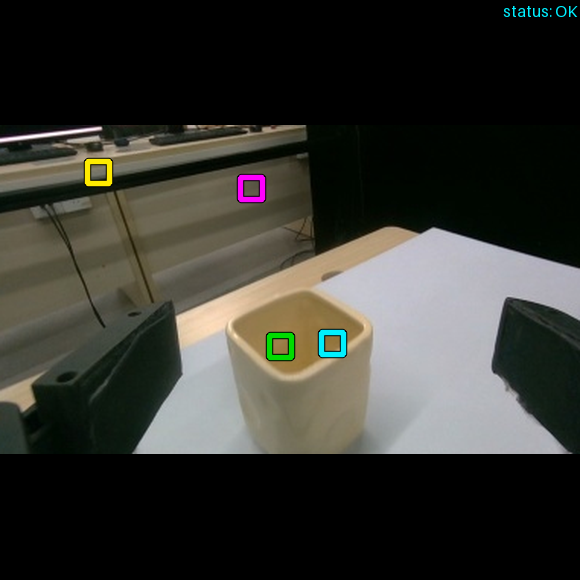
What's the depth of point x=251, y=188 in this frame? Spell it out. one hundred sixty-one centimetres
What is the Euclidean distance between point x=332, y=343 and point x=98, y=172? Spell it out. one hundred nineteen centimetres
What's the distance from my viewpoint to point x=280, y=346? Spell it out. twenty-eight centimetres
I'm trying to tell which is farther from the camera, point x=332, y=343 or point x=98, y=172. point x=98, y=172
